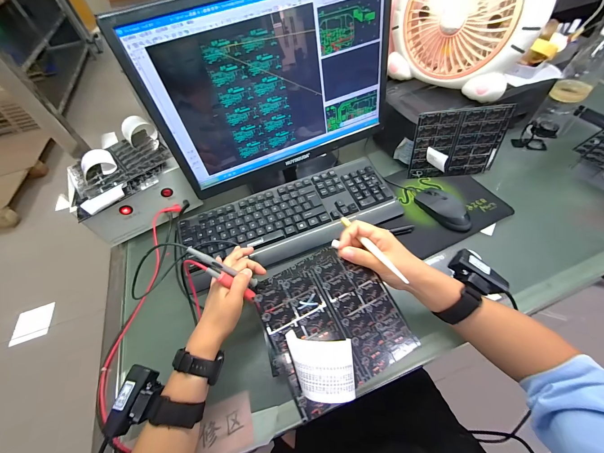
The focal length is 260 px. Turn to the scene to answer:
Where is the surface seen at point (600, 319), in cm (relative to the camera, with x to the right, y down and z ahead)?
(98.7, 30.7, 84.9)

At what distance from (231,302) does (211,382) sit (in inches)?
4.00

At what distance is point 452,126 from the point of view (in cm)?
51.0

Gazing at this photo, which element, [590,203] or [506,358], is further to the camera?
[590,203]

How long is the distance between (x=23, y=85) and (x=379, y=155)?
702 millimetres

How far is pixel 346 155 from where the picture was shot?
779 millimetres

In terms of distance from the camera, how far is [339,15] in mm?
421

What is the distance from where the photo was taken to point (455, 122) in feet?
1.657

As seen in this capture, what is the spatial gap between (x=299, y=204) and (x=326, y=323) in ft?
0.880

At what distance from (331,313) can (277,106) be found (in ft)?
1.214

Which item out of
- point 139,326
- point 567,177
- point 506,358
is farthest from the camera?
point 567,177

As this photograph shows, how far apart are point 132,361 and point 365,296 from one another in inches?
14.96

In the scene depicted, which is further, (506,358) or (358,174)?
(358,174)

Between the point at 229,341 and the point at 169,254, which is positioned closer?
the point at 229,341

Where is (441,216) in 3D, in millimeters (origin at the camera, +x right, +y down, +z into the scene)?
(271, -20, 501)

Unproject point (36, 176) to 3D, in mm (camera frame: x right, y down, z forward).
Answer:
(-1754, -331, 1695)

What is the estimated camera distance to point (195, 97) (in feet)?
2.819

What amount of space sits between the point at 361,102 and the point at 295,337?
1.551 feet

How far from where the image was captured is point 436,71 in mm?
538

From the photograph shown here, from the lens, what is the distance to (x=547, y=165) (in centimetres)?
60.9

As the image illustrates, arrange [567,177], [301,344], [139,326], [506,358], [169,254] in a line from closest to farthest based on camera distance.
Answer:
[301,344]
[506,358]
[139,326]
[169,254]
[567,177]

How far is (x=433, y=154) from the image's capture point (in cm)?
52.8

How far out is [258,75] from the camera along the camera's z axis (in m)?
0.427
